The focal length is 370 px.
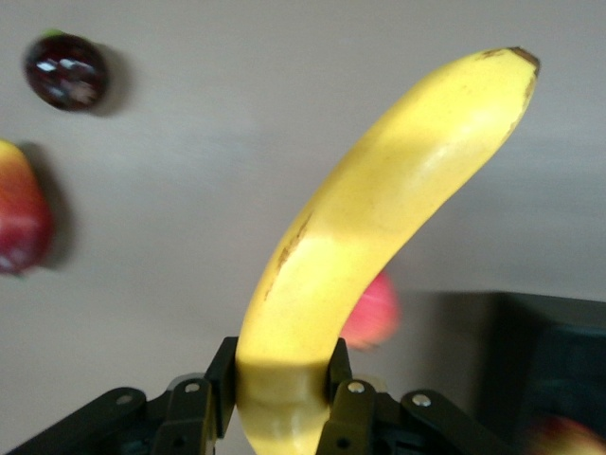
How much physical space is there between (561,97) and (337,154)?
0.663 ft

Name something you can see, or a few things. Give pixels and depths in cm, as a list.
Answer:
- banana (379, 217): 11.8 cm

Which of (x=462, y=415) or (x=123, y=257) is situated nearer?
(x=462, y=415)

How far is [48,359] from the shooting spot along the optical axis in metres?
0.386

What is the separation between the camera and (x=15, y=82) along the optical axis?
1.100ft

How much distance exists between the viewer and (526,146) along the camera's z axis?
1.080 feet

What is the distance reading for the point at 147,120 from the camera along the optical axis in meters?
0.337

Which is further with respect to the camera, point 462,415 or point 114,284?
point 114,284

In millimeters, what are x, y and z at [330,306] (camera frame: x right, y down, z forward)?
(9, 26, 127)

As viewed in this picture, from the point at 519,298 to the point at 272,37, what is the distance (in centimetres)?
32.6

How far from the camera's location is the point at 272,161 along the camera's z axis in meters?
0.339

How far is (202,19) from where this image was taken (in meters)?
0.319

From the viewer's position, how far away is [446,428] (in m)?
0.096

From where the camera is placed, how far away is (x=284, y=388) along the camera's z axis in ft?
0.437

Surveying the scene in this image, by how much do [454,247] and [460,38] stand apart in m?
0.186

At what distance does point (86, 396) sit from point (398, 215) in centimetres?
42.4

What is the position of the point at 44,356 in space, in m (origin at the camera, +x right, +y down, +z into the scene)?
(-0.277, 0.133, 0.385)

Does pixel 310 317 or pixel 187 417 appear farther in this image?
pixel 310 317
